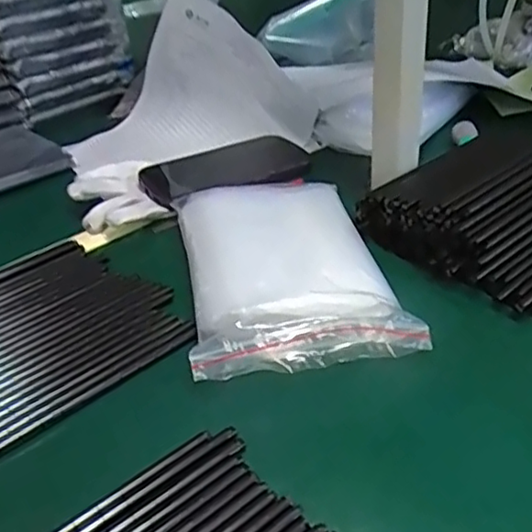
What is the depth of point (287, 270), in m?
0.47
